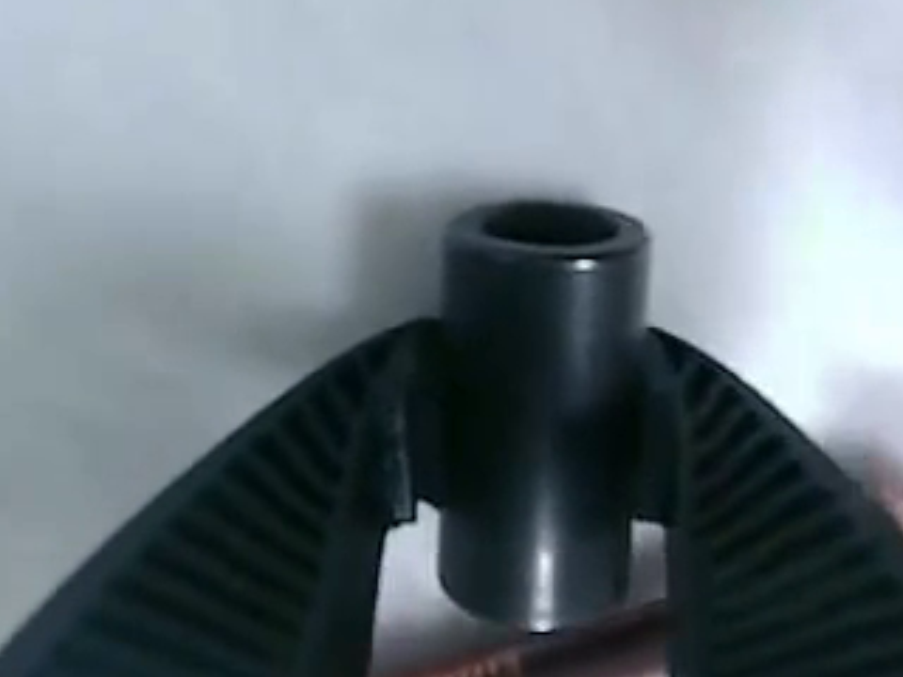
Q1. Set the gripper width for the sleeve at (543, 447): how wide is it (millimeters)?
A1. 20 millimeters

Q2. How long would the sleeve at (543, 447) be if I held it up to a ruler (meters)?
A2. 0.043 meters

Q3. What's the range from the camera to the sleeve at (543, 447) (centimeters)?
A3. 12.2 centimeters

